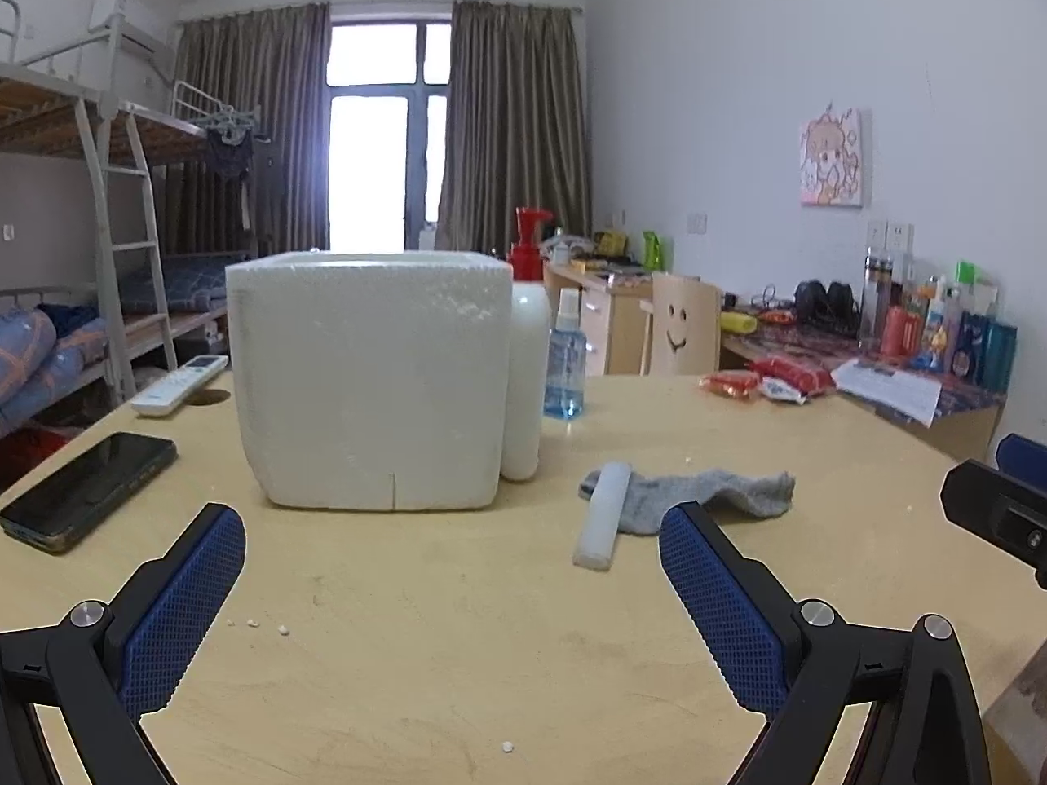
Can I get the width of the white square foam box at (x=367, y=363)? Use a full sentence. The span of the white square foam box at (x=367, y=363) from edge to edge is 16.8 centimetres.
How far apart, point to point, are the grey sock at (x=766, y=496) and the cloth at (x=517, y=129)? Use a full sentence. The distance of the grey sock at (x=766, y=496) from the cloth at (x=517, y=129) is about 367.1 centimetres.
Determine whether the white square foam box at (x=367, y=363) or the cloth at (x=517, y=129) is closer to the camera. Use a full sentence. Comparing the white square foam box at (x=367, y=363) with the cloth at (x=517, y=129), the nearer to the camera is the white square foam box.
